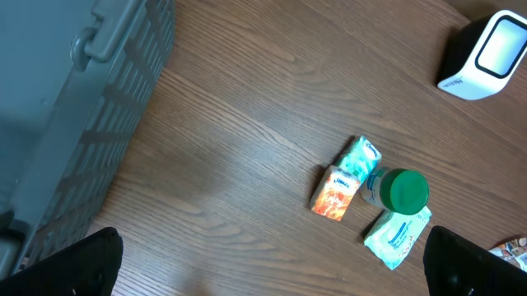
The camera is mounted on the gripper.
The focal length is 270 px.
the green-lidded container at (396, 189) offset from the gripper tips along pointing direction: 244 millimeters
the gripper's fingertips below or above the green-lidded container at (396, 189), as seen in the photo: below
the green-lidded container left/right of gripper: right
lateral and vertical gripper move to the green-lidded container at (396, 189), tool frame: 188 millimeters right, 147 millimeters down
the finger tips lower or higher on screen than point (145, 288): higher
